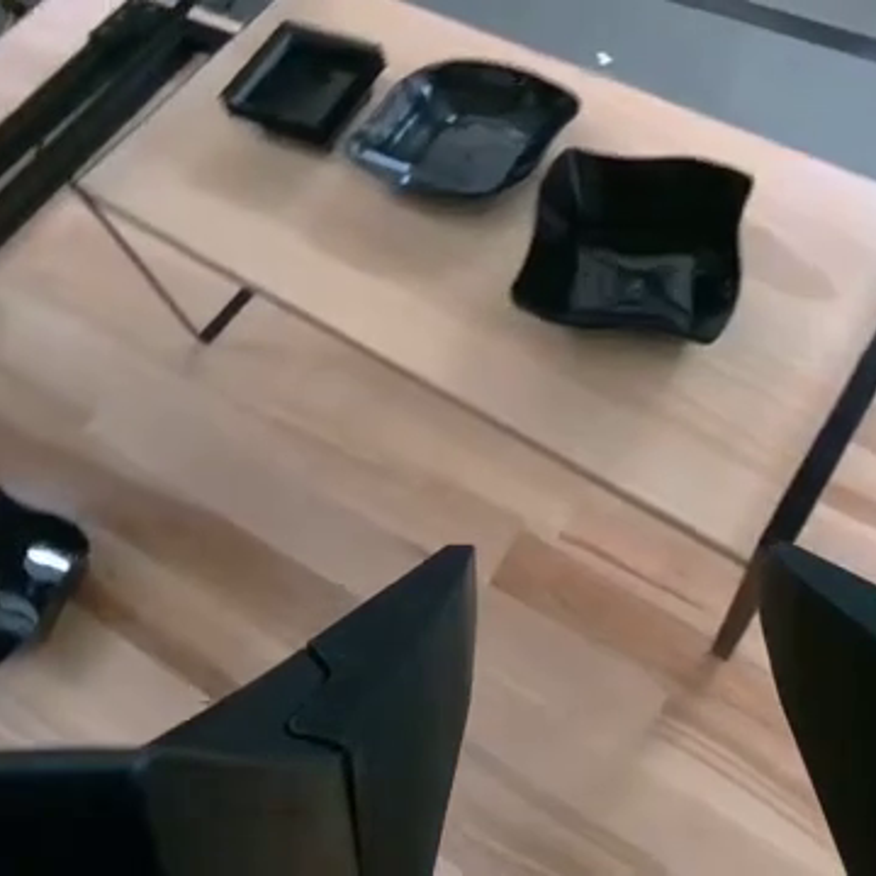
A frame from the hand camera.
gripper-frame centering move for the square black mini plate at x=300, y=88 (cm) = 14 left and 8 up
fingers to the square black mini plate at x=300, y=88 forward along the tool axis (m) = 0.35
